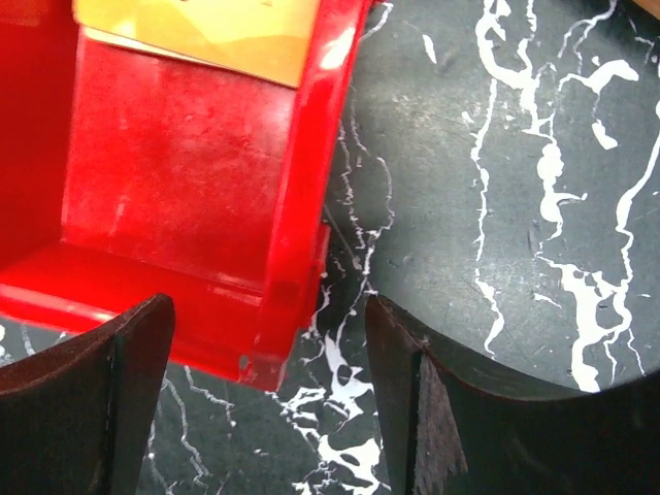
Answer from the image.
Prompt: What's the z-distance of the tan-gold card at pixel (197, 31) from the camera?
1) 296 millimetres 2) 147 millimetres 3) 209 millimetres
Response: 2

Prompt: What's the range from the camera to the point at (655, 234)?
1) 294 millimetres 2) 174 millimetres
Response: 2

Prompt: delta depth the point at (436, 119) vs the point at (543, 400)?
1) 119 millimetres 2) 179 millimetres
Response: 1

